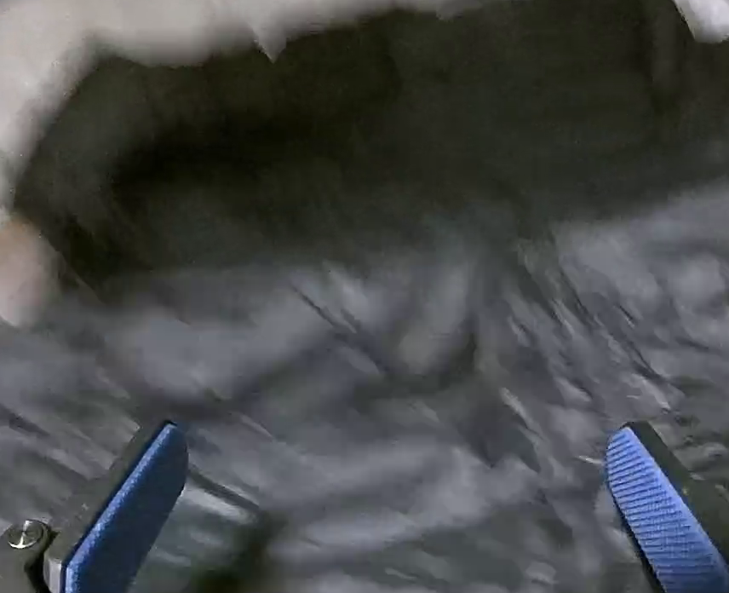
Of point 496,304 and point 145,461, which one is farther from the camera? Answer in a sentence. Of the pair point 145,461 and point 496,304, the one farther out is point 496,304.
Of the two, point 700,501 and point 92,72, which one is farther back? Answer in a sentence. Depth comparison of point 700,501 and point 92,72: the farther is point 92,72.
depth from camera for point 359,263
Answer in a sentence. Point 359,263 appears at a camera distance of 10.0 inches.
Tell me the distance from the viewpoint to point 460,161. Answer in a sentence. Point 460,161 appears at a camera distance of 12.3 inches.
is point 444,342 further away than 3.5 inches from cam yep
